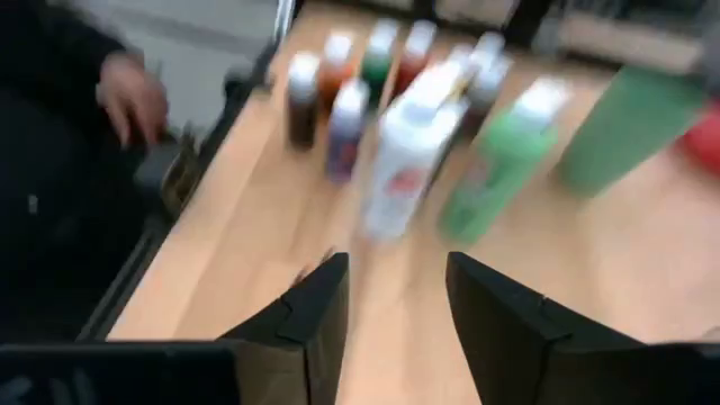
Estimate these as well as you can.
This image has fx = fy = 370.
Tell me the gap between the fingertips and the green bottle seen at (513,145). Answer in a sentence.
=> It's 19.6 cm.
